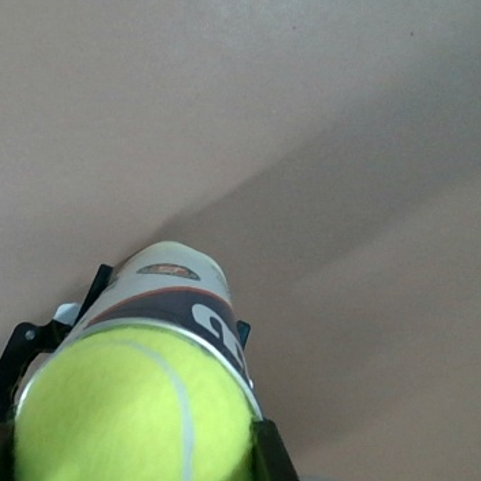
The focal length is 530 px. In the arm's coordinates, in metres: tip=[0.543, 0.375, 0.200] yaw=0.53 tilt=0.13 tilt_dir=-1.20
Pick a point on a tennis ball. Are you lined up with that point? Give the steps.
Tennis ball: at (135, 444)
Spot straight below the gripper: (134, 440)
Gap right in the picture ≈ 0.003 m
Gap up in the picture ≈ 0.019 m
Picture right, in the arm's axes = (cos(yaw), sin(yaw)) = (cos(0.53), sin(0.53)) = (0.863, 0.506)
Picture up, in the arm's axes = (-sin(yaw), cos(yaw)) = (-0.506, 0.863)
Move = gap right × picture right + gap up × picture up = 0.003 × (0.863, 0.506) + 0.019 × (-0.506, 0.863) = (-0.007, 0.018) m
Goal = tip + move = (0.543, 0.375) + (-0.007, 0.018) = (0.536, 0.393) m
Length of the move = √((-0.007)² + 0.018²) = 0.019 m
Lined up (within 0.02 m)? 0.019 < 0.02, so yes
